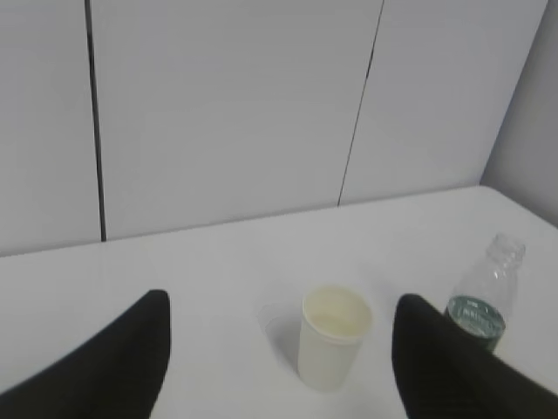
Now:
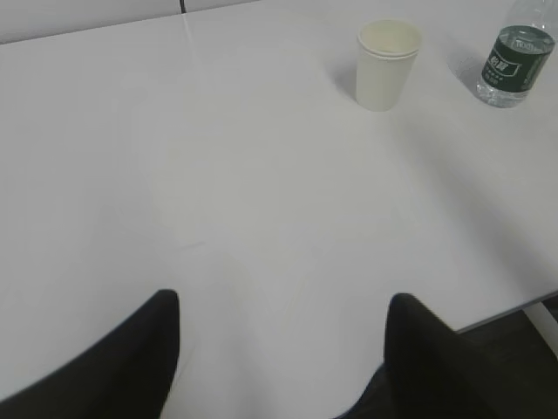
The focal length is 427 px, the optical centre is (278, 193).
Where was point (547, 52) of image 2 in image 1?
[499, 336]
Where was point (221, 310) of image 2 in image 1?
out of view
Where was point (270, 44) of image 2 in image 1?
[200, 288]
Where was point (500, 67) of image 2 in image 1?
hidden
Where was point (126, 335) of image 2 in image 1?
on the gripper
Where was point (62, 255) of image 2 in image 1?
out of view
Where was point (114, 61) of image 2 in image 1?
[1, 308]
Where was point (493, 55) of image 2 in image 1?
hidden
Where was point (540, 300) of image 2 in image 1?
out of view
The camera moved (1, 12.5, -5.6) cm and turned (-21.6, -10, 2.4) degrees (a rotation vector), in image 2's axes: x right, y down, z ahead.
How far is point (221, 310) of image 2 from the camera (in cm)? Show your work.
In image 1: out of view, so can't triangulate
Depth ≈ 35.9 cm
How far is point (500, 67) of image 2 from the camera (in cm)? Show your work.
In image 1: hidden, so can't triangulate
Depth ≈ 50.0 cm
